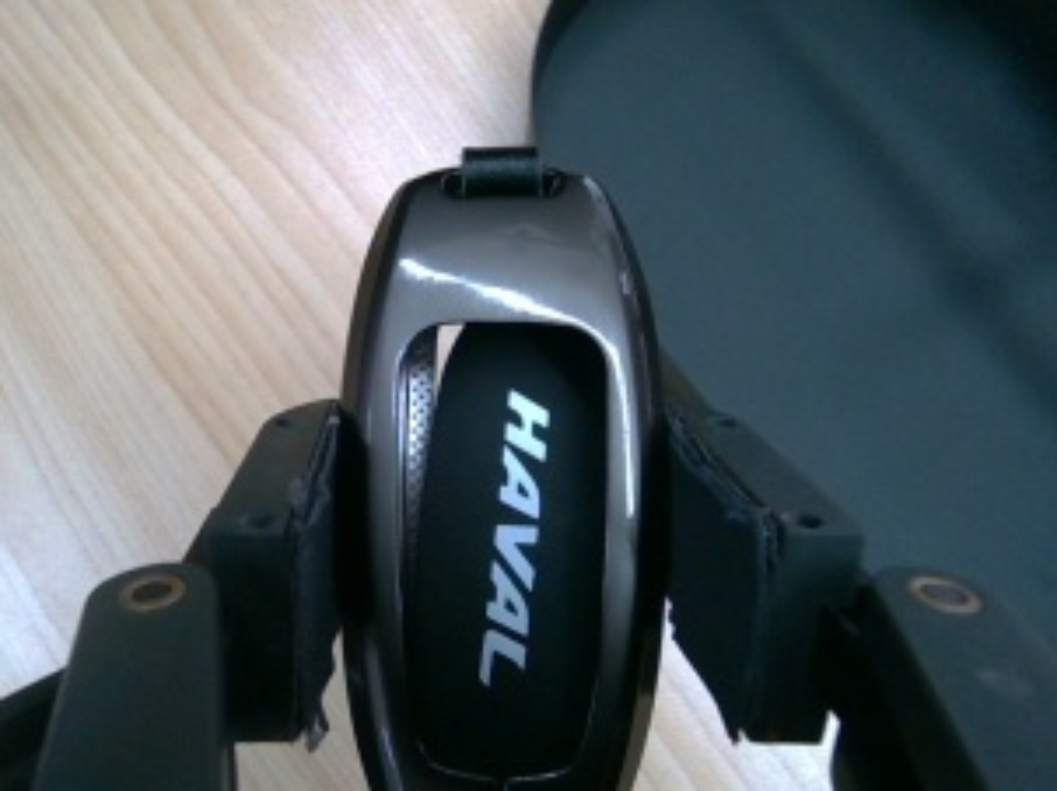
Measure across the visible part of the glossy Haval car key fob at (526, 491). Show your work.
Physical size ≈ 3.5 cm
Edge pixels: (344, 491), (656, 491)
Apparent size = 656 − 344 = 312 px
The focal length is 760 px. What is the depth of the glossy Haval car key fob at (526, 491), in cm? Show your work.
Distance = focal length × physical size ÷ apparent size = 760 × 3.5 ÷ 312 = 8.5 cm
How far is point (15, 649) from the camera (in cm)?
21.5
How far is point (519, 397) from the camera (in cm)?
8.5
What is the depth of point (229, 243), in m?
0.230
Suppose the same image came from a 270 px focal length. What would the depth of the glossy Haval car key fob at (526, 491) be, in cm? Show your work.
Distance = focal length × physical size ÷ apparent size = 270 × 3.5 ÷ 312 = 3.0 cm
